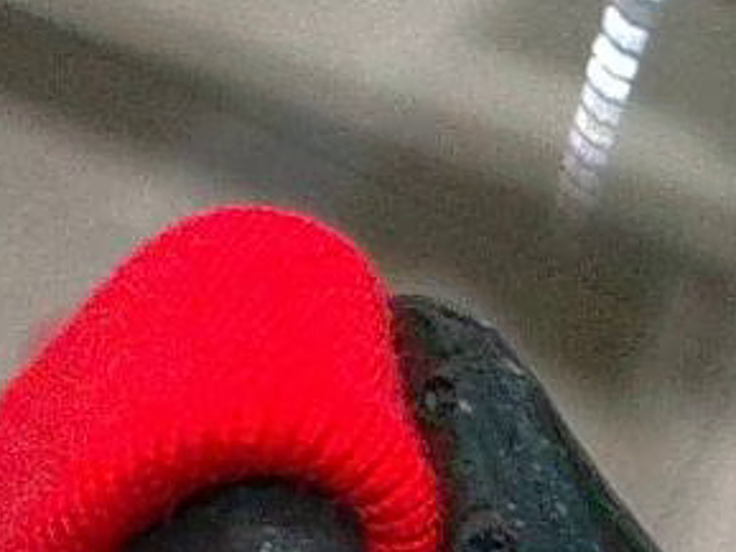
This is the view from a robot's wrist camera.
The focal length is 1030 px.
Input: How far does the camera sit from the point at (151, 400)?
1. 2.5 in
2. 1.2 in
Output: 1
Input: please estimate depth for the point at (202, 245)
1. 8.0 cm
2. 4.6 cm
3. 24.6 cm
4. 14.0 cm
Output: 1
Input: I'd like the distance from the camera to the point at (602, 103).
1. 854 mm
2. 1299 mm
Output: 2
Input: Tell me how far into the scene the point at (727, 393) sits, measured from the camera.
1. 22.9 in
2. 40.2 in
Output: 2
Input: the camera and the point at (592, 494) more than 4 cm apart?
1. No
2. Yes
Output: 2
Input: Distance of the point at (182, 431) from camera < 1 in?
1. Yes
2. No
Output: 2
